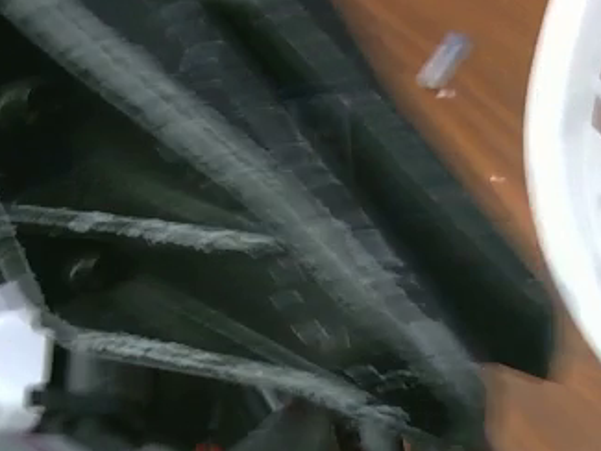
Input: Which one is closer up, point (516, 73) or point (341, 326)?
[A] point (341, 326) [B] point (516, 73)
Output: [A]
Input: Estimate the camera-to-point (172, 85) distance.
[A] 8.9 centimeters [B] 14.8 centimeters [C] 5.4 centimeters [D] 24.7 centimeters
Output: [A]
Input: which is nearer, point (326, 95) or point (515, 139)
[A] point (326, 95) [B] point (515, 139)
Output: [A]
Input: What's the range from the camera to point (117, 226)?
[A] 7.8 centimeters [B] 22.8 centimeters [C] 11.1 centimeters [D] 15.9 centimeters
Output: [C]
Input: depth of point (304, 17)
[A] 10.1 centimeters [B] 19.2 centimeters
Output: [A]
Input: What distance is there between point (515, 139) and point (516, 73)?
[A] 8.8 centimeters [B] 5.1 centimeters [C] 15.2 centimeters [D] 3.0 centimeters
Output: [B]
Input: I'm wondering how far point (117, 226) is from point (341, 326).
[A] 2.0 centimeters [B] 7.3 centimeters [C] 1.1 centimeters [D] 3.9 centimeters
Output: [D]
